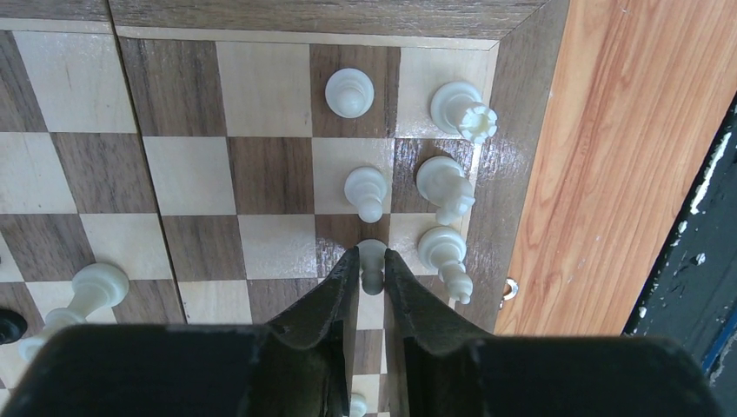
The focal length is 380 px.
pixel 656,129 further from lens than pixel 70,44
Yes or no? yes
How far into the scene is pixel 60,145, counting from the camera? 12.7 centimeters
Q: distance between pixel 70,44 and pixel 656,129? 23.0 centimeters
